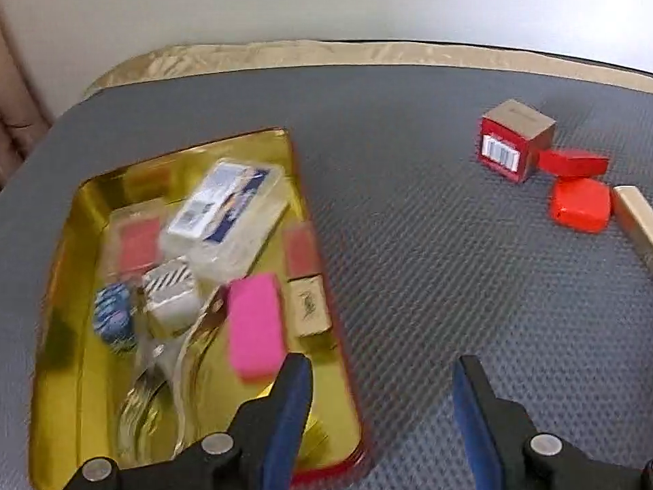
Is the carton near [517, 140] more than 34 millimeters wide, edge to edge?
yep
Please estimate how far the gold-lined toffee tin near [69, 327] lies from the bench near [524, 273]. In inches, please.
11.7
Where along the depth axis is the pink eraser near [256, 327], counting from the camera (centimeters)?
22.1
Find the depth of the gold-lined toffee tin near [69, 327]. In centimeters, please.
20.9
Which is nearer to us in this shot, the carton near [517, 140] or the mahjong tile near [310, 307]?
mahjong tile
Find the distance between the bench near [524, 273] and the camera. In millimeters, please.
258
